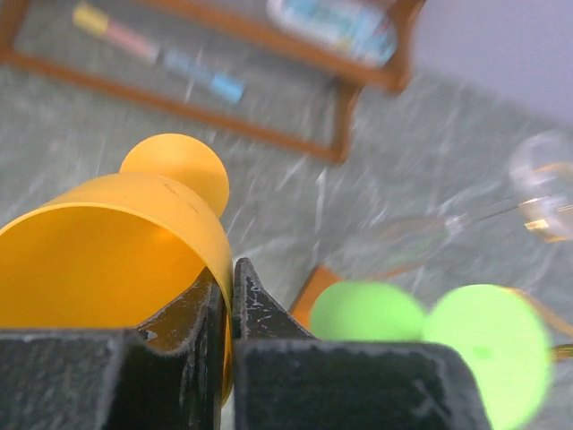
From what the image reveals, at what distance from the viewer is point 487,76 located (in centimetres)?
76.7

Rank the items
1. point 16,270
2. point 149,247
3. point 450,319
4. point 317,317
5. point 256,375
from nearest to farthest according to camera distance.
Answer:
1. point 256,375
2. point 16,270
3. point 149,247
4. point 450,319
5. point 317,317

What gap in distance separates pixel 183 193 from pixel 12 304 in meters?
0.07

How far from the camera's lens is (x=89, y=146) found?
0.47 meters

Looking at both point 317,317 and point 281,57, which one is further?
point 281,57

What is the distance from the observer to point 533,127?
32.78 inches

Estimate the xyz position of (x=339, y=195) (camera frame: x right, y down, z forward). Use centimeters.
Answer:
(8.0, -2.9, 60.4)

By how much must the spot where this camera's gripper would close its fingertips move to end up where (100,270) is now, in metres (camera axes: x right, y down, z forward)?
(-0.057, 0.005, 0.006)

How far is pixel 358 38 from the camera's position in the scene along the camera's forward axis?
19.03 inches

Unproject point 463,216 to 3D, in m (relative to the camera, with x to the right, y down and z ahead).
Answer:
(0.301, 0.002, 0.692)

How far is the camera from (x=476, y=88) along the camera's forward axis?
0.80 metres

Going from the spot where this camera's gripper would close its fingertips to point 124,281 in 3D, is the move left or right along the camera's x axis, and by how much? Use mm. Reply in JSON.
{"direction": "left", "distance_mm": 50}

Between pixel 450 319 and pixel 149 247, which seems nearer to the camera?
pixel 149 247

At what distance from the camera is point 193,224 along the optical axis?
11.7 cm

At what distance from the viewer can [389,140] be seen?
26.56 inches

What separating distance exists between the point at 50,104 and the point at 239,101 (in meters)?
0.26

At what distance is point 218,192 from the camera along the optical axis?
0.843 feet

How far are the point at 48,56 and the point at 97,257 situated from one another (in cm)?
46.3

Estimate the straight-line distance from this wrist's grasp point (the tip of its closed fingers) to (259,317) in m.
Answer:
0.06

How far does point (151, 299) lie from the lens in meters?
0.17

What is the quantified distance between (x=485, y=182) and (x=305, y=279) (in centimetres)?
41.4

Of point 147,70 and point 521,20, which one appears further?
point 521,20

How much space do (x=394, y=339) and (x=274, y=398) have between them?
0.864ft

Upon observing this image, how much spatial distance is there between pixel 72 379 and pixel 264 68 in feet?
2.07

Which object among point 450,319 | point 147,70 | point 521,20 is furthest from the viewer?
point 521,20

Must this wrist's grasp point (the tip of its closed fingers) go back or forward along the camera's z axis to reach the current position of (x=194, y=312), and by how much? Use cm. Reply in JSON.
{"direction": "back", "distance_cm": 5.9}

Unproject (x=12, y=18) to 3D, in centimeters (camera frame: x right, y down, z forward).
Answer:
(-34.6, -24.9, 45.3)
